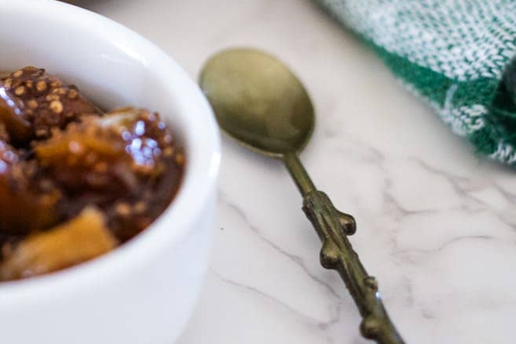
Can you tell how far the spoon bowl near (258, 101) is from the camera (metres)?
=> 0.357
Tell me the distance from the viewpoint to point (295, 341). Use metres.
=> 0.317
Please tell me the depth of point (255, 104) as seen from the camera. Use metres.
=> 0.356
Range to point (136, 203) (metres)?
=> 0.297
